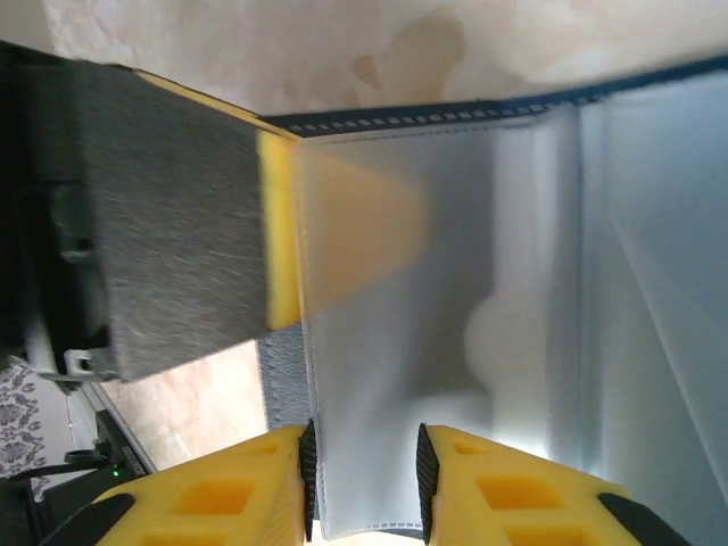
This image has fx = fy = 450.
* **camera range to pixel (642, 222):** 8.4 centimetres
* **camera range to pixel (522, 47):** 9.6 centimetres
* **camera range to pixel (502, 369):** 10.7 centimetres
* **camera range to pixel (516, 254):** 10.2 centimetres
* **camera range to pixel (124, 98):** 7.3 centimetres
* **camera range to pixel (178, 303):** 8.2 centimetres
